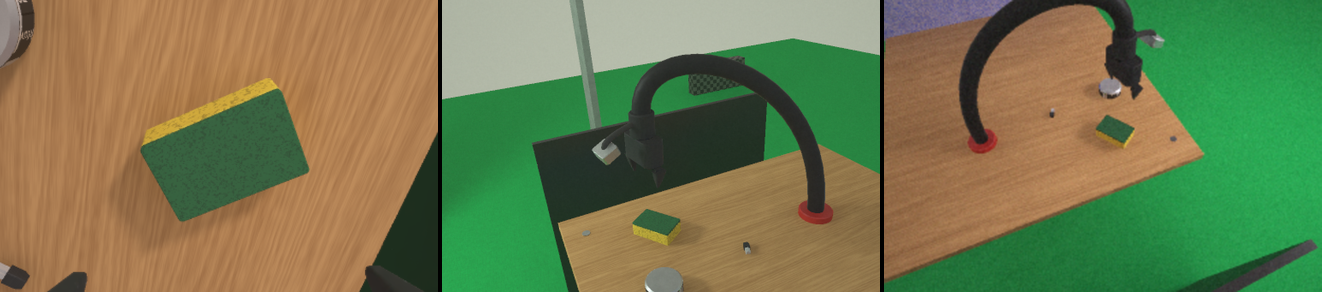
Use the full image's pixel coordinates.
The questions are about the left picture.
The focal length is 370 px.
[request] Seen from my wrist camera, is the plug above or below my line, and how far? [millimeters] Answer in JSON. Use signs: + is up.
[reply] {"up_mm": -160}
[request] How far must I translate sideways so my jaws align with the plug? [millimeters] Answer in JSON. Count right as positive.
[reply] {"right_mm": -188}
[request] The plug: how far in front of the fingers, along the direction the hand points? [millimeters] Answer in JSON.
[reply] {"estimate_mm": 169}
